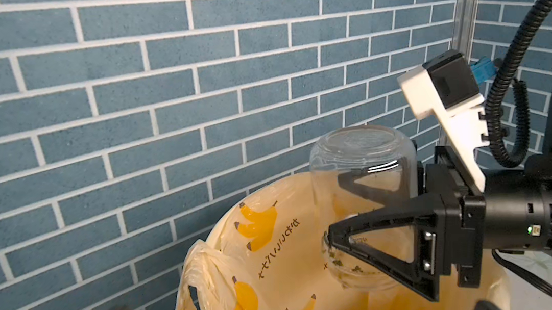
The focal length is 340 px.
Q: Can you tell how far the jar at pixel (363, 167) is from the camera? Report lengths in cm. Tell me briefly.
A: Approximately 24.1 cm.
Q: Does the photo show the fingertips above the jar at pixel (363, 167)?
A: No.
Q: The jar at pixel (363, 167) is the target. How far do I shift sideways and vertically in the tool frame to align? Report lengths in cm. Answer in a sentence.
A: Shift 4.4 cm right and 5.3 cm down.
